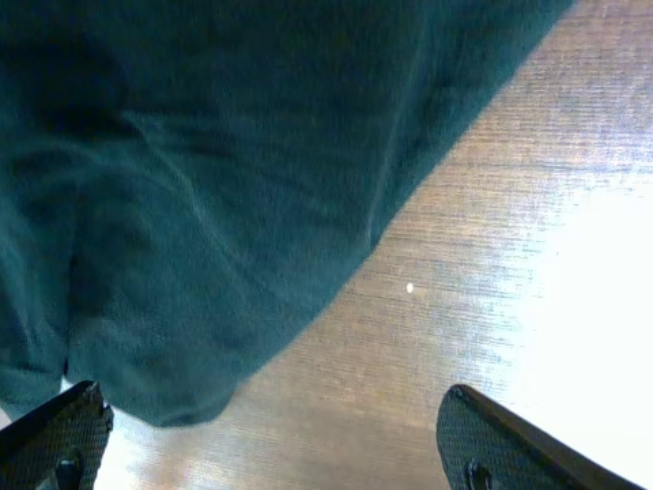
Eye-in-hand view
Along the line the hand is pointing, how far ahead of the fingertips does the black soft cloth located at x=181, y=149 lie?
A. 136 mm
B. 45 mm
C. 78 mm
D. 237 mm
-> C.
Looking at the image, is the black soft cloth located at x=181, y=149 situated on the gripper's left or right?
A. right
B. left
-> B.
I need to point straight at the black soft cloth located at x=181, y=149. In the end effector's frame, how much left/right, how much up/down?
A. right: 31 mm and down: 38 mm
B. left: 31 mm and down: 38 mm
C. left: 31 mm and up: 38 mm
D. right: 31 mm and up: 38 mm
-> C.
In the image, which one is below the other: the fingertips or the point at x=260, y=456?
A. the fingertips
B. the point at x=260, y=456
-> B.
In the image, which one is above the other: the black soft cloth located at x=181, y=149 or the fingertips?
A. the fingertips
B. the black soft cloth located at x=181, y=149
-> B.
